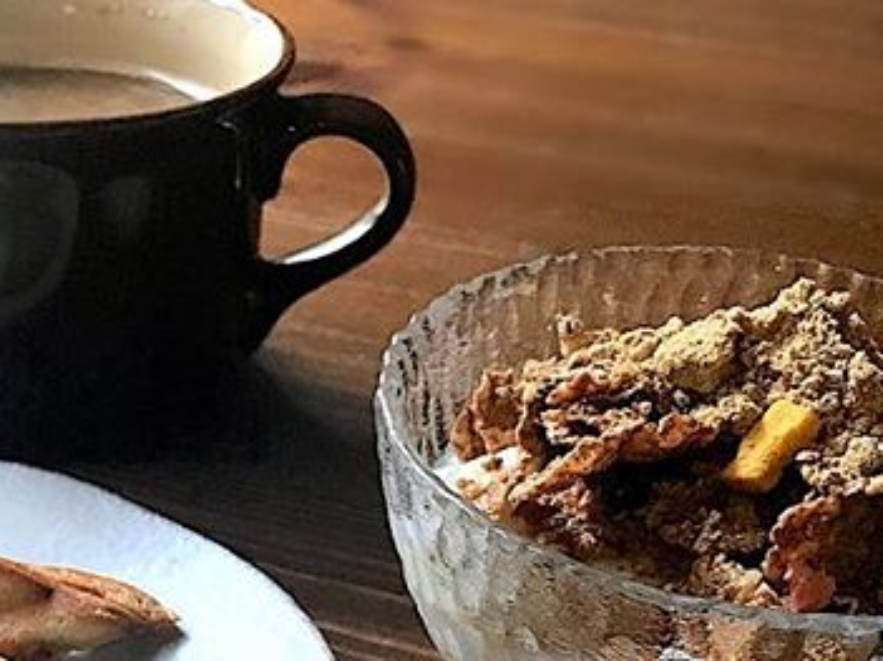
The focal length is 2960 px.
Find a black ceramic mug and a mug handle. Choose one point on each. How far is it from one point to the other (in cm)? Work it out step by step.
Black ceramic mug: at (56, 194), depth ≈ 50.8 cm
Mug handle: at (350, 237), depth ≈ 54.4 cm
Difference across the image ≈ 5.4 cm
Depth difference = 54.4 - 50.8 = 3.6 cm
Total distance = √(difference across the image² + depth difference²) = √(5.4² + 3.6²) = 6.5 cm
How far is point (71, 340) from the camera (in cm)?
52.3
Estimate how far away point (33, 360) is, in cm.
52.4
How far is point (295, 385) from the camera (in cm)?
56.2
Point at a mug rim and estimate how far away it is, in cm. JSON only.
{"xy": [23, 126], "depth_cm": 50.2}
